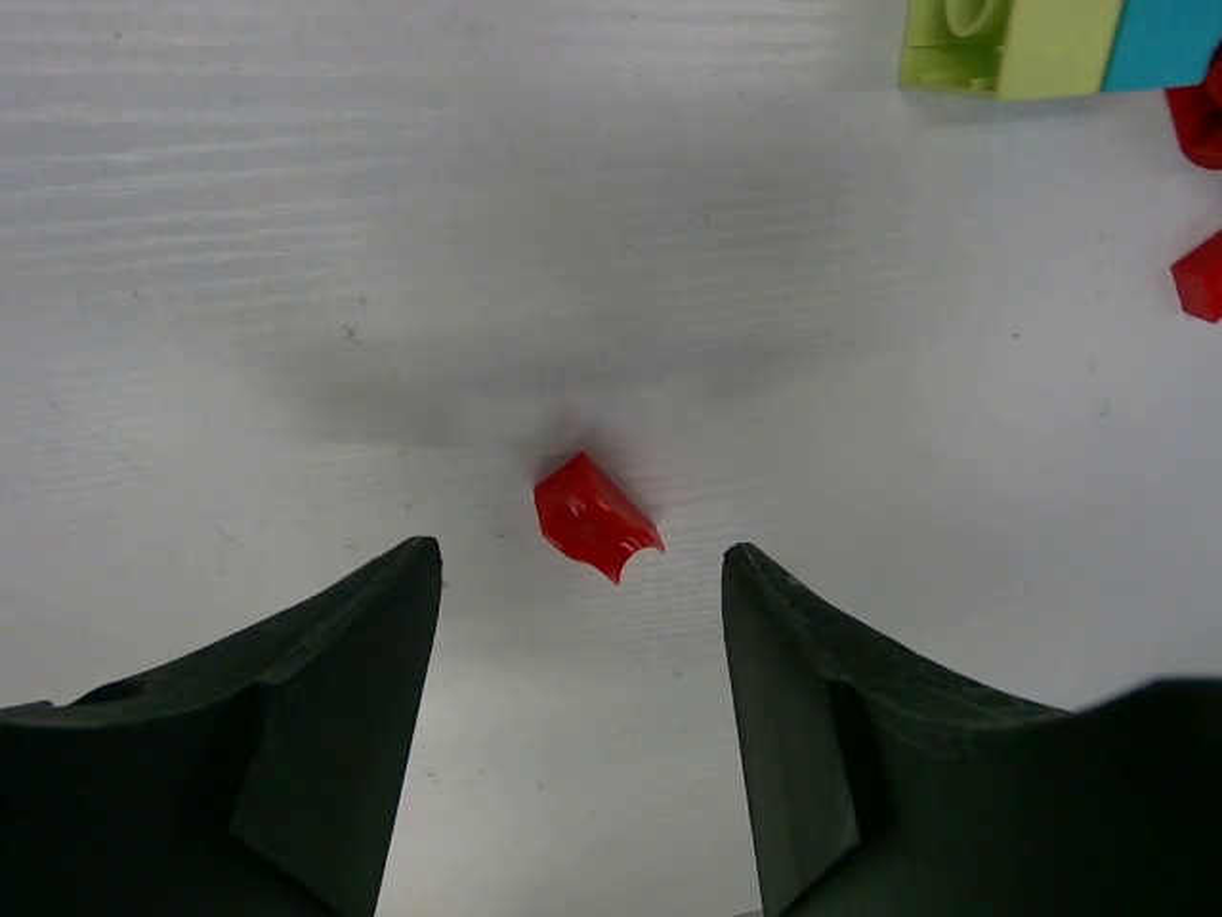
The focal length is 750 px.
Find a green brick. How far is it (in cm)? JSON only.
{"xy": [999, 48], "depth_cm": 12.1}
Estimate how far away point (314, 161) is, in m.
0.134
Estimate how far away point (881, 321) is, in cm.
17.5
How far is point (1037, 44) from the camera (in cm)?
11.9
